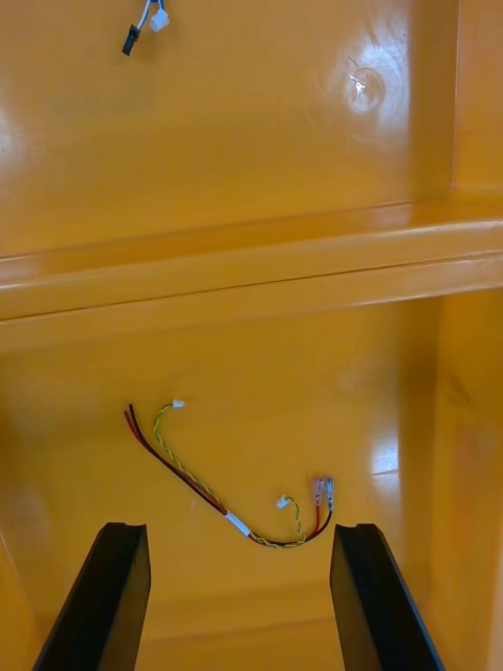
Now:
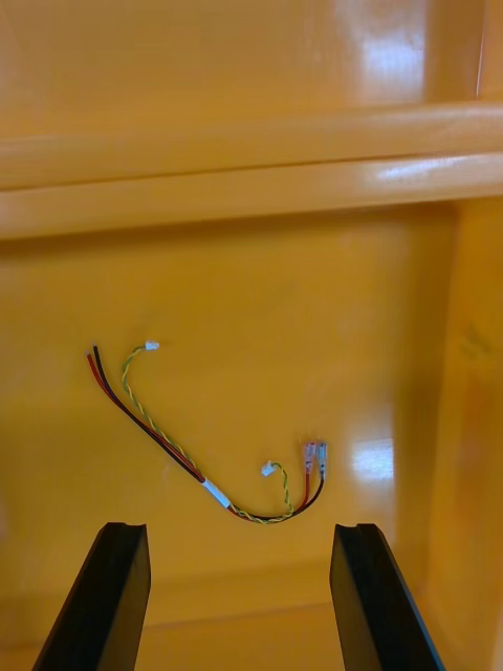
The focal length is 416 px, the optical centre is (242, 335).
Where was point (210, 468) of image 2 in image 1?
[231, 502]
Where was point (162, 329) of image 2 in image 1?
[188, 387]
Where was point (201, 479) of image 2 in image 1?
[224, 512]
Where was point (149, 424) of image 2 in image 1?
[177, 466]
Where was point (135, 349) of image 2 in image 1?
[164, 406]
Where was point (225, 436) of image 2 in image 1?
[244, 475]
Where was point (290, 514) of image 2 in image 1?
[303, 540]
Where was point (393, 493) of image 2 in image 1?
[396, 520]
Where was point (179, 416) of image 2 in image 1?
[204, 459]
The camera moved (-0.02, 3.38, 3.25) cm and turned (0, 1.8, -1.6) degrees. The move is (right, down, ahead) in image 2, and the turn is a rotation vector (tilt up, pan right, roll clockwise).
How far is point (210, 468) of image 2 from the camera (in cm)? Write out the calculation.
Match in image 1: (231, 502)
Lens distortion: small
With the camera's turn undone = (231, 502) rotated by (0, -1.8, 1.6) degrees = (213, 502)
Disparity in y = 502 - 468 = 34 px
Pixels from centre = 502 - 335 = 167 px
Depth = (focal length * move down - pixels from centre * move ahead) / disparity = (416 * 3.38 - 167 * 3.25) / 34 = (1406.08 - 542.75) / 34 = 863.33 / 34 = 25.4 cm
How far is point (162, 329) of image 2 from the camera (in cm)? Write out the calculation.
Match in image 1: (188, 387)
Lens distortion: small
With the camera's turn undone = (188, 387) rotated by (0, -1.8, 1.6) degrees = (173, 386)
Disparity in y = 386 - 329 = 57 px
Pixels from centre = 386 - 335 = 51 px
Depth = (focal length * move down - pixels from centre * move ahead) / disparity = (416 * 3.38 - 51 * 3.25) / 57 = (1406.08 - 165.75) / 57 = 1240.33 / 57 = 21.8 cm
